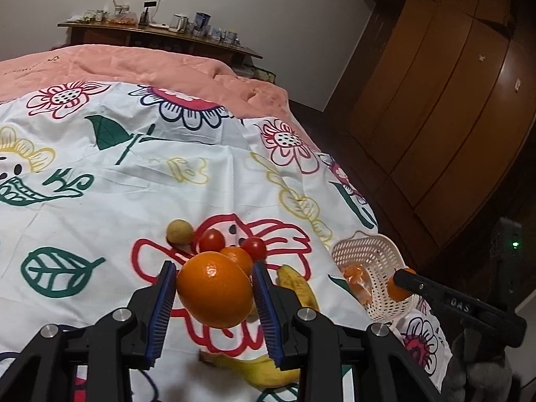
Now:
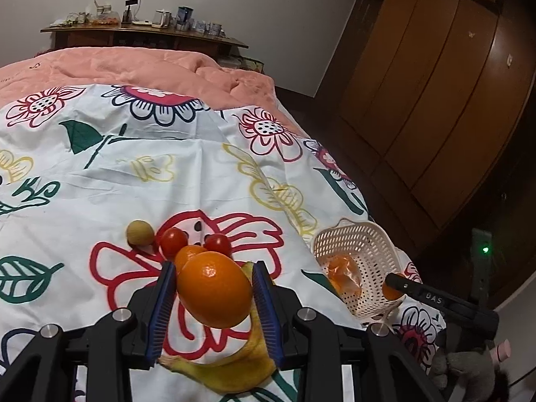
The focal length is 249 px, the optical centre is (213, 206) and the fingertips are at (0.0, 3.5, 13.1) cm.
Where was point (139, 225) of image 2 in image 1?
[181, 224]
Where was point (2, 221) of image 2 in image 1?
[35, 209]
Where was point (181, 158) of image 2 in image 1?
[213, 163]
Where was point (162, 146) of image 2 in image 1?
[193, 150]
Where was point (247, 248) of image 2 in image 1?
[280, 252]
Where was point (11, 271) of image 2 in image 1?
[48, 263]
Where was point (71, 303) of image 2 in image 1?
[114, 300]
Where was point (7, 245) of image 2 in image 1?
[43, 235]
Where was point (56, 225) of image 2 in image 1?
[93, 219]
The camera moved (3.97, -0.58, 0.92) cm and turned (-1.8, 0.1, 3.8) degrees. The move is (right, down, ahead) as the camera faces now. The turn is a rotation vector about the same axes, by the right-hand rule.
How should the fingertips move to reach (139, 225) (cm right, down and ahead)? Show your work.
Same point in image 1: (181, 224)
Lens distortion: small
With the camera's turn undone = (181, 224) rotated by (1.8, -0.1, -3.8) degrees = (182, 218)
Shift in x = 182 - 139 = 43 px
Pixels from centre = 182 - 213 = -31 px
Depth = (focal length · move right - pixels from centre · move ahead) / shift = (249 · 3.97 - (-31) · 0.92) / 43 = (988.53 - (-28.52)) / 43 = 1017.05 / 43 = 23.7 cm
Right of the camera ≈ -7.2 cm
Down from the camera ≈ 1.9 cm
From the fingertips = (right, down, depth) - fingertips = (-7.2, 1.9, 23.7) - (0.0, 3.5, 13.1) = (-7.2, -1.6, 10.6) cm
If I closed now, would that point be between the fingertips? no
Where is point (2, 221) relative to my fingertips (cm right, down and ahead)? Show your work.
Same point in image 1: (35, 209)
Lens distortion: too large to triangulate
Depth by eye ≈ 16.8 cm
Right of the camera ≈ -19.5 cm
Down from the camera ≈ 1.4 cm
From the fingertips = (right, down, depth) - fingertips = (-19.5, 1.4, 16.8) - (0.0, 3.5, 13.1) = (-19.5, -2.1, 3.7) cm
If I closed now, would that point be between the fingertips? no
